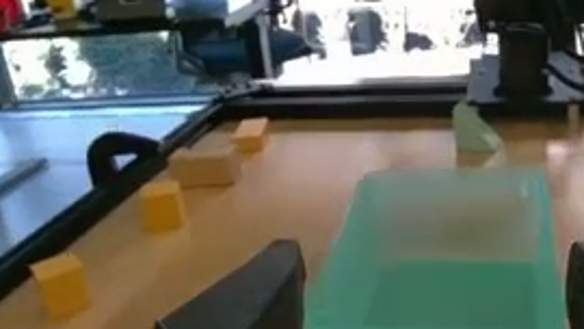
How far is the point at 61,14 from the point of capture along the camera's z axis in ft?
7.351

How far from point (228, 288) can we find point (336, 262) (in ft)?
1.050

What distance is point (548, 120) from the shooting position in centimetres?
73.8

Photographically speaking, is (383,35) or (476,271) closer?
(476,271)

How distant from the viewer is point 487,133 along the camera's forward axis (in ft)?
2.227

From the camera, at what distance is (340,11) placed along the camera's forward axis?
3078mm

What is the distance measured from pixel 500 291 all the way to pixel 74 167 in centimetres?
272.9

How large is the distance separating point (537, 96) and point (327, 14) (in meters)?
2.436

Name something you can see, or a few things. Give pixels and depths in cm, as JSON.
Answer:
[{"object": "green tray", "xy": [440, 306], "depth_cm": 44.8}]

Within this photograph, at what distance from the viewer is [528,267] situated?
476 millimetres

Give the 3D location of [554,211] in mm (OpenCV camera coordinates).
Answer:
(213, 38, 547)

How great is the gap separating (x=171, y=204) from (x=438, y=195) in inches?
9.47

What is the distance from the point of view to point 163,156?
739mm

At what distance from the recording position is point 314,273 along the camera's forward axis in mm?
510

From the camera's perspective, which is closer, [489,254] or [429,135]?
[489,254]

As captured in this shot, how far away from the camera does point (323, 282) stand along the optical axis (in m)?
0.381

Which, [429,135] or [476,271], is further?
[429,135]

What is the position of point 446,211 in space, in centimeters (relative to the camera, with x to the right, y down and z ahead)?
(11.1, 3.3, 49.2)
